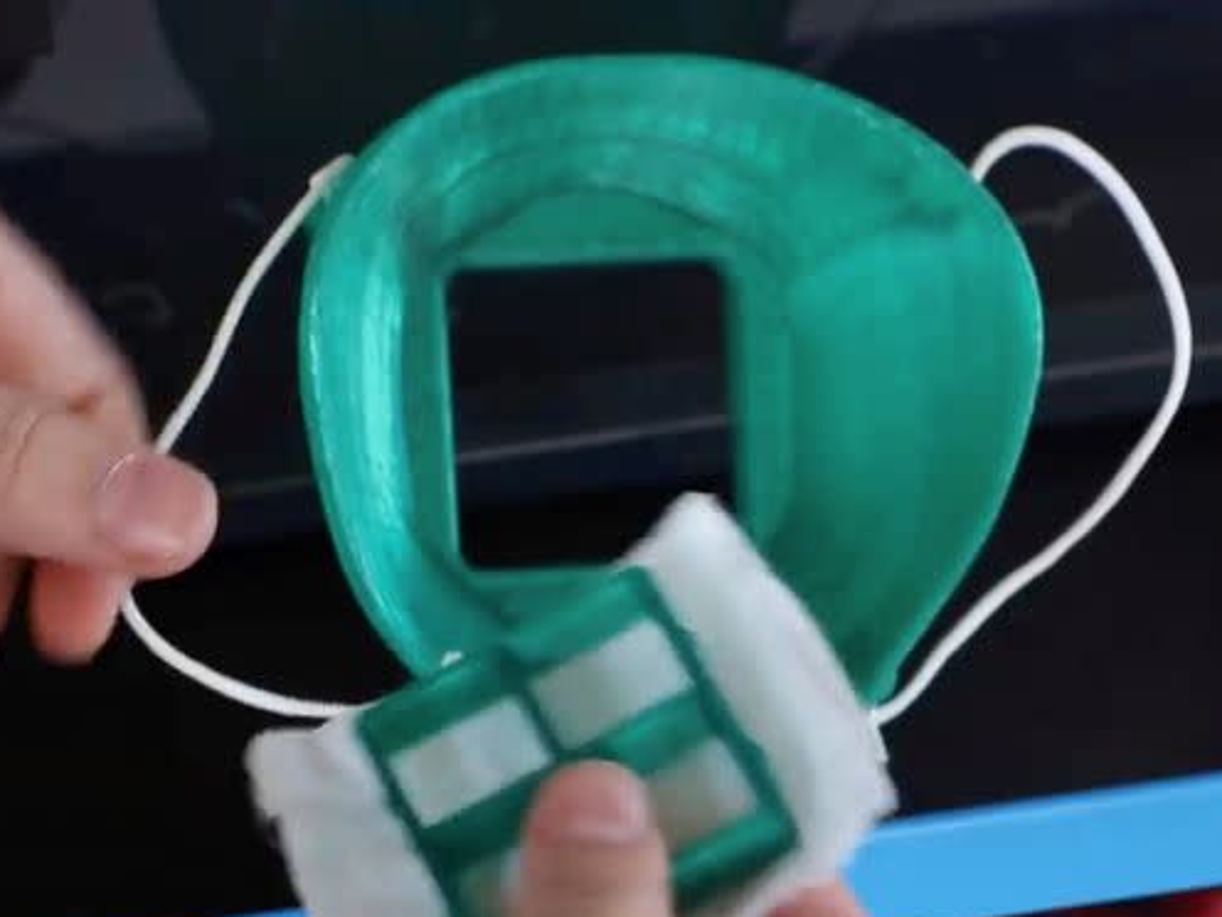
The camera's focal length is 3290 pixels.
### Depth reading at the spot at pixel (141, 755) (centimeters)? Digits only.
51.6

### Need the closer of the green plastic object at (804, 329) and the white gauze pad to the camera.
white gauze pad

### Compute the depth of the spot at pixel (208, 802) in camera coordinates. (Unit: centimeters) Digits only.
50.8

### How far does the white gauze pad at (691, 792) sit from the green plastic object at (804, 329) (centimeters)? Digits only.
10.0

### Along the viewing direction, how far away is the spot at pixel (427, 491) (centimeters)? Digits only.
50.4

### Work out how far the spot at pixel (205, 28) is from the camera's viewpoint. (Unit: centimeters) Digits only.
51.4

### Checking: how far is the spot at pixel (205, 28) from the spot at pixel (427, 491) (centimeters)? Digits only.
8.1

